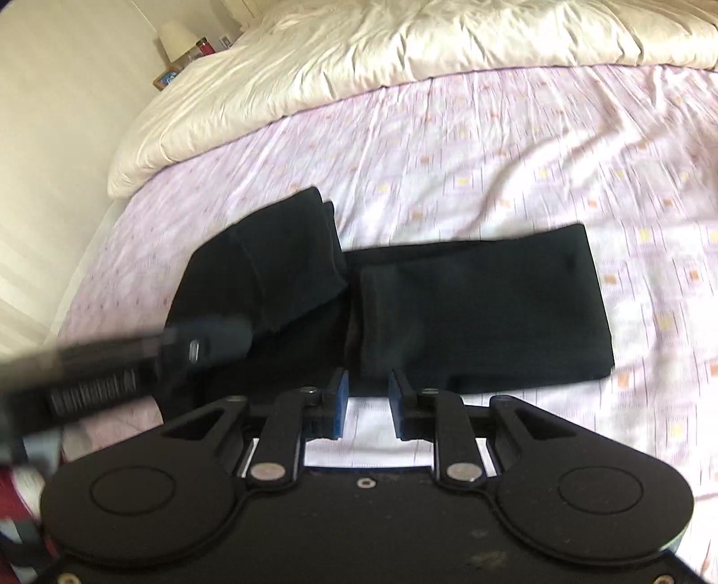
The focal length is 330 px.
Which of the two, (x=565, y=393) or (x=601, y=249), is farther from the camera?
(x=601, y=249)

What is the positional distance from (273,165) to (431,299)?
35.7 centimetres

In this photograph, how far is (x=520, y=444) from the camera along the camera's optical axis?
0.203ft

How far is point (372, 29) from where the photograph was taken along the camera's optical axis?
479 mm

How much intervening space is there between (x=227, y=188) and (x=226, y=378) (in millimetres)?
339

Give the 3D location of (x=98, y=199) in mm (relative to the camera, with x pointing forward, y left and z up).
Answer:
(1204, 1339, 475)

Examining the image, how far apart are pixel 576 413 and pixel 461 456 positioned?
18.1 cm

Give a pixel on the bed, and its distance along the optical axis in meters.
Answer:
[494, 157], 0.322 meters

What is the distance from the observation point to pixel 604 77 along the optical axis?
12.68 inches

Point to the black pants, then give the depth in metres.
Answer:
(449, 310), 0.247 metres

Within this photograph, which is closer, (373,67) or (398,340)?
(398,340)

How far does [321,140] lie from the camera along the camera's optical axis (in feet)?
1.509

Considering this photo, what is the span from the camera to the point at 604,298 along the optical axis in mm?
213

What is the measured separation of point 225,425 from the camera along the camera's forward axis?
7.1cm

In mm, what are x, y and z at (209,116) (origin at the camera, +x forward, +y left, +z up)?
(555, 323, 366)

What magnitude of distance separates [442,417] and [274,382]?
22.7 centimetres

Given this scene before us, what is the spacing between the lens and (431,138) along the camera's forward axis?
0.373 meters

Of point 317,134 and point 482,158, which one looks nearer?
point 482,158

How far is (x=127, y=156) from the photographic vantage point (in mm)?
659
